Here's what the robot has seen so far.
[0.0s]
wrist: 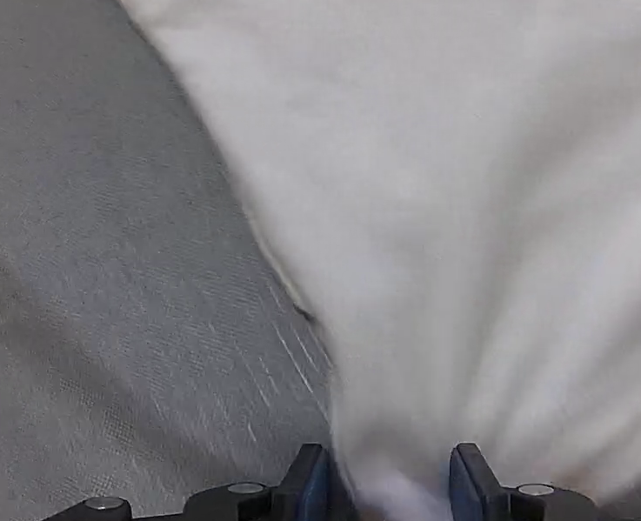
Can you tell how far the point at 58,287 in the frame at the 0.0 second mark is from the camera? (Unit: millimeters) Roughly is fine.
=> around 188 millimeters
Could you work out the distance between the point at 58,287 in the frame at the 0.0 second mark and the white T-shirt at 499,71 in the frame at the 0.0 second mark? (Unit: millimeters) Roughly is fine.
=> around 148 millimeters
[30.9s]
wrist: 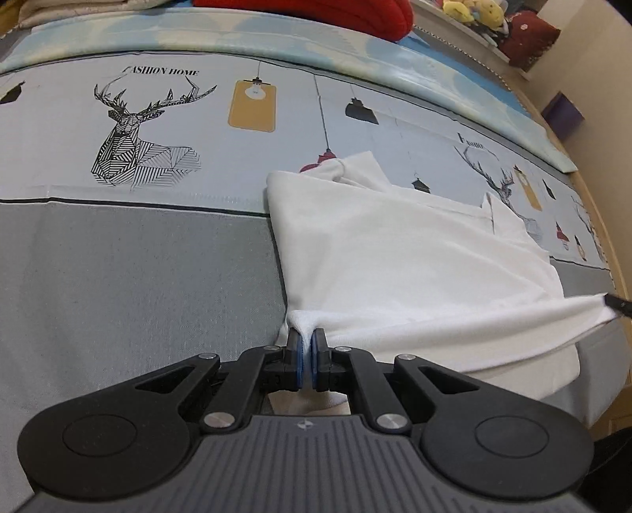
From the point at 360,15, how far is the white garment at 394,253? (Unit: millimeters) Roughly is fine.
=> around 682 millimeters
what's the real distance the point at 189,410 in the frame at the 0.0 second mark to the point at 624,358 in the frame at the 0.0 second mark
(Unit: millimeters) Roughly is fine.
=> around 118 millimeters
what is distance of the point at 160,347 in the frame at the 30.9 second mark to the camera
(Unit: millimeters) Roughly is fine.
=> around 198 millimeters
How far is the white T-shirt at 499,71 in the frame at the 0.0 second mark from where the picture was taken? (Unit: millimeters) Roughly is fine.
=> around 181 millimeters
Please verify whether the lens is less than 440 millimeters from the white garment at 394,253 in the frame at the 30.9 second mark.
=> yes
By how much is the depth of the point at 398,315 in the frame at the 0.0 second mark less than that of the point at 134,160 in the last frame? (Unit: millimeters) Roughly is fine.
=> 96 millimeters
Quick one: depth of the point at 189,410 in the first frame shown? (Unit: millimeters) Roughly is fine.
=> around 174 millimeters
